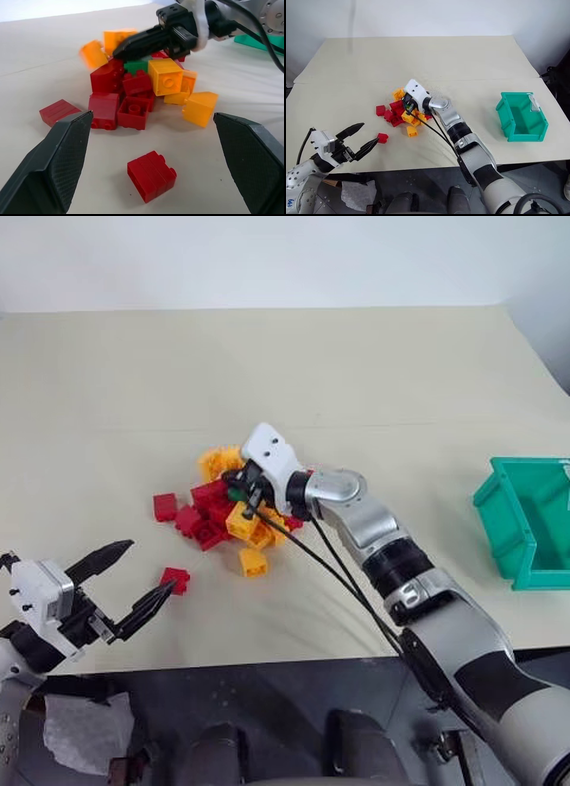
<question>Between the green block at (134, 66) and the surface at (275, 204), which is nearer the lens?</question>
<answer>surface at (275, 204)</answer>
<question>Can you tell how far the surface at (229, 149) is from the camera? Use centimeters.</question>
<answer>8.7</answer>
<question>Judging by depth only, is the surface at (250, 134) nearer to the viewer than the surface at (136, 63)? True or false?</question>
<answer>true</answer>
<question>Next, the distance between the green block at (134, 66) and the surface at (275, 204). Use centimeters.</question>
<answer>18.6</answer>
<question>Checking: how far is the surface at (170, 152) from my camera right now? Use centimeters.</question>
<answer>17.0</answer>
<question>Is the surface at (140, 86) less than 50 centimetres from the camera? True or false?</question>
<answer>true</answer>
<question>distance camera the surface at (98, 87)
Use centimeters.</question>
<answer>20.5</answer>
